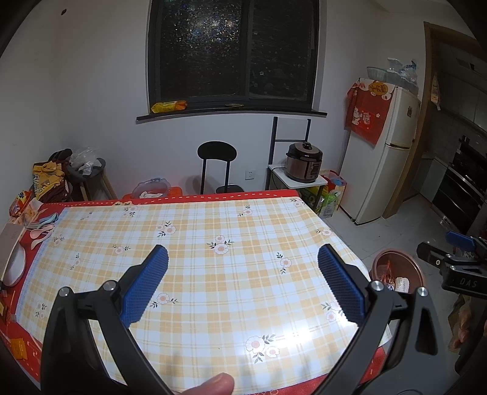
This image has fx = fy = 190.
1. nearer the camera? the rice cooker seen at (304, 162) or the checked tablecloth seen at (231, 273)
The checked tablecloth
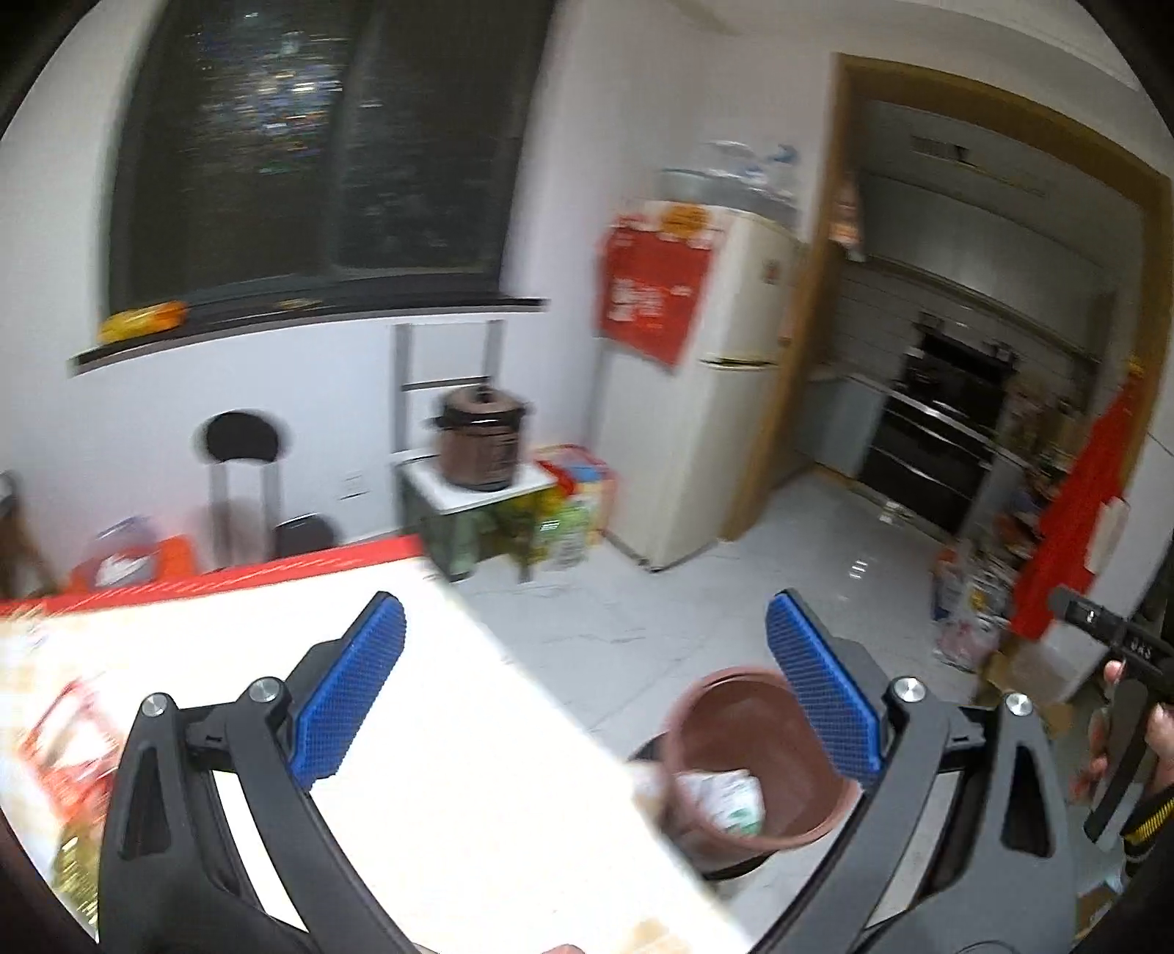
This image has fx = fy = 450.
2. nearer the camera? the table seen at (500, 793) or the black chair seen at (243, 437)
The table
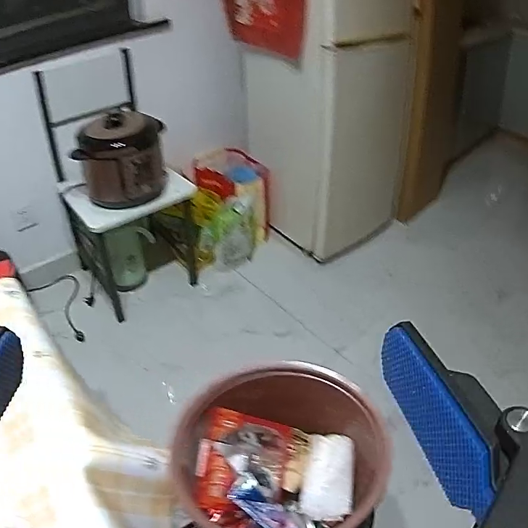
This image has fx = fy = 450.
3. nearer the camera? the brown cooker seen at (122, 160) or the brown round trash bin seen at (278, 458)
The brown round trash bin
